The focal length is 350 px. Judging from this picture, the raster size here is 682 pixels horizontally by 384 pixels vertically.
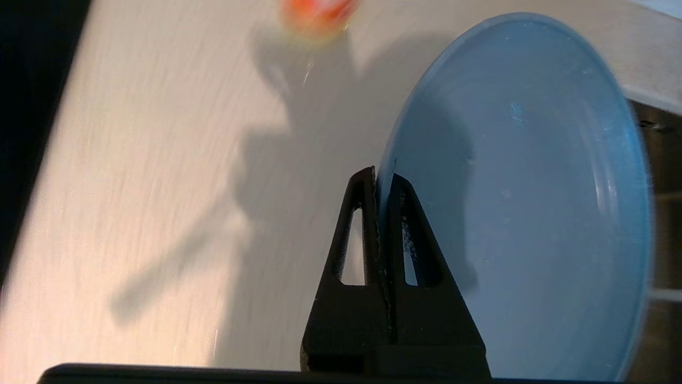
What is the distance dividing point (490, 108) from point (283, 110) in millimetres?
149

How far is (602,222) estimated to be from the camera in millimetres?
198

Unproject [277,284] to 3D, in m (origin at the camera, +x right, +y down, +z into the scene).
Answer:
(-0.043, 0.062, 0.242)

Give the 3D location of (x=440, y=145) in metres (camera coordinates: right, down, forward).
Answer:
(0.045, -0.022, 0.155)

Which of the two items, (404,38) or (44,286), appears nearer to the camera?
(44,286)

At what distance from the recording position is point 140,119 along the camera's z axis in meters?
0.234

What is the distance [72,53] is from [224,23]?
0.101 metres

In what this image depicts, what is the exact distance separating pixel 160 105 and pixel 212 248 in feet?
0.345

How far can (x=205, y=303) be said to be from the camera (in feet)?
0.754

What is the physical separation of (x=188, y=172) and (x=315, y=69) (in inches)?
4.82

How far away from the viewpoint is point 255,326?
9.28 inches

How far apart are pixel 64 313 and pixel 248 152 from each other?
0.151 meters

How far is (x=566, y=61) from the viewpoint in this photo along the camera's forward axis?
17.3 centimetres

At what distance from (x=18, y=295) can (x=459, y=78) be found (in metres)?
0.275

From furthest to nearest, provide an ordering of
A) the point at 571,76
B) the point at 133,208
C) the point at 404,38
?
the point at 404,38 → the point at 133,208 → the point at 571,76

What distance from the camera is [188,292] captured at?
228 millimetres

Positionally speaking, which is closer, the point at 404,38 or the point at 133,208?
the point at 133,208

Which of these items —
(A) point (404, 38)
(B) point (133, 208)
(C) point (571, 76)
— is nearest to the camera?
(C) point (571, 76)

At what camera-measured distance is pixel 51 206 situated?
0.215 meters

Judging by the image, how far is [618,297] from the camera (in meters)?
0.190

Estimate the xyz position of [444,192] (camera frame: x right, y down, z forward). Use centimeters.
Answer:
(4.8, -0.1, 15.9)

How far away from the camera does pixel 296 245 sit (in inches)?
9.80
